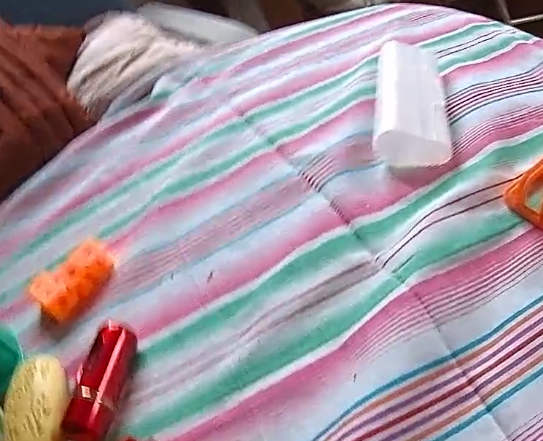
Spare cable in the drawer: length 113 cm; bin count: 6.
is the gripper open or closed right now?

Can't tell, since no gripper fingers are clearly visible in this frame.

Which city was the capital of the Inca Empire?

Cusco was the capital of the Inca Empire.

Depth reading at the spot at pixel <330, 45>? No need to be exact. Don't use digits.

Four hundred seventy-five millimetres

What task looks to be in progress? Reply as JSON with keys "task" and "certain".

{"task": "possibly picking up or sorting small objects on a striped cloth", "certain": false}

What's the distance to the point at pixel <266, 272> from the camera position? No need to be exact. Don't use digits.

Two hundred sixty millimetres

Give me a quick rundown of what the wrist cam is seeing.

A striped cloth in pink, green, white and blue covers the surface, with a few small objects spread over it. There's a white translucent piece toward the top right, an orange item cut off at the right edge, and an orange block, a shiny red cylinder, a pale yellow oval and something green at the lower left. Some brown and cream fabric shows at the top left, and the image is a bit blurry.

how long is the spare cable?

The spare cable is 113 cm long.

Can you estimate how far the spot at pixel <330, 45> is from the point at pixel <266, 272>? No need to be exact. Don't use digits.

Three hundred twenty-one millimetres

